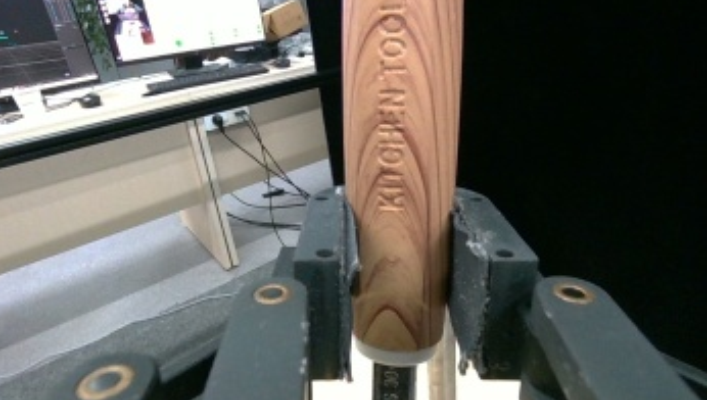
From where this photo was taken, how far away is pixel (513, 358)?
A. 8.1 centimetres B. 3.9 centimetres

A

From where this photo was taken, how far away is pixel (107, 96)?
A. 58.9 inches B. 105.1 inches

A

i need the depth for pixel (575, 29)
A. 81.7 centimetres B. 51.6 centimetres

A

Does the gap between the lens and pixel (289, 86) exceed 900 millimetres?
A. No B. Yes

B

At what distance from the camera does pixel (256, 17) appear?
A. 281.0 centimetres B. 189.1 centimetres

B

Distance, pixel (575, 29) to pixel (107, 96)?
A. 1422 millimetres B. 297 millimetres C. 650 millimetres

A

